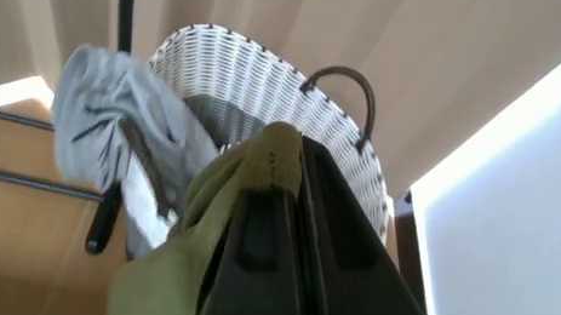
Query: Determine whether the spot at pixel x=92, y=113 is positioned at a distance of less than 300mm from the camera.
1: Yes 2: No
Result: 2
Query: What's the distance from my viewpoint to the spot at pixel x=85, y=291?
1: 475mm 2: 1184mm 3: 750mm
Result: 3
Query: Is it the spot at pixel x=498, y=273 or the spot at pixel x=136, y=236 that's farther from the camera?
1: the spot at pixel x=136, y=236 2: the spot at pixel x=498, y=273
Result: 2
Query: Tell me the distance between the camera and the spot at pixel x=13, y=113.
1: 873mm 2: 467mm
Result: 1
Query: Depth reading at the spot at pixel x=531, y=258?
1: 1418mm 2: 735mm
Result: 2
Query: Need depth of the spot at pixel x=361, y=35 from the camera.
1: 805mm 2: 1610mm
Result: 1
